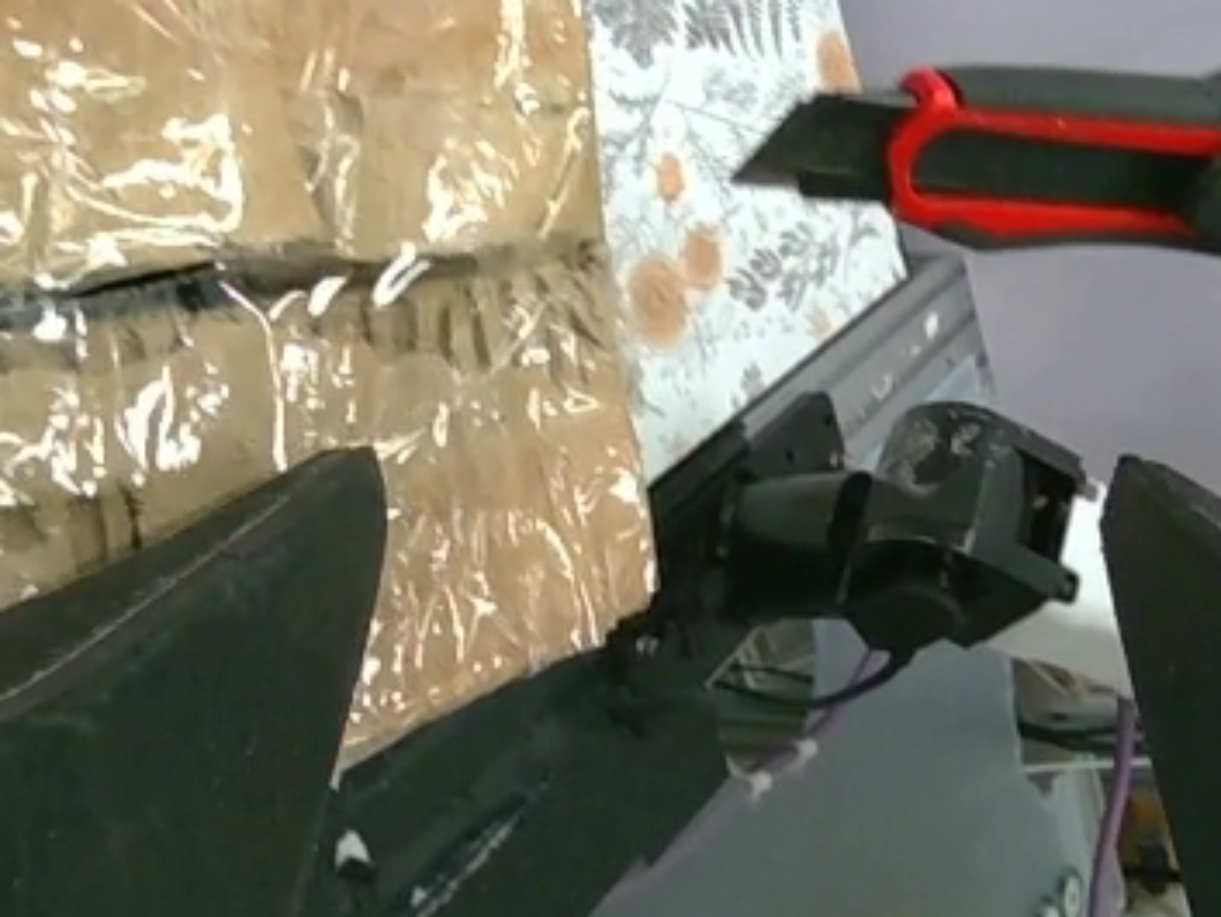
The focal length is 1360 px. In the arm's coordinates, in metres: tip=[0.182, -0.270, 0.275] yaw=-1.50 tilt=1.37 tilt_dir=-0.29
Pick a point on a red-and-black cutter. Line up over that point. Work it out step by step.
Red-and-black cutter: at (984, 157)
Going straight down, the gripper lands at: (493, 511)
Error right in the image ≈ 0.079 m
Error up in the image ≈ 0.069 m
Image right, in the arm's axes = (cos(yaw), sin(yaw)) = (cos(-1.50), sin(-1.50)) = (0.071, -0.997)
Image up, in the arm's axes = (-sin(yaw), cos(yaw)) = (0.997, 0.071)
Move = error right × image right + error up × image up = 0.079 × (0.071, -0.997) + 0.069 × (0.997, 0.071) = (0.074, -0.074) m
Target = tip + move = (0.182, -0.270) + (0.074, -0.074) = (0.256, -0.344) m
Distance to move = √(0.074² + (-0.074)²) = 0.105 m
Lined up to begin with (within 0.02 m)? 0.105 ≥ 0.02, so no
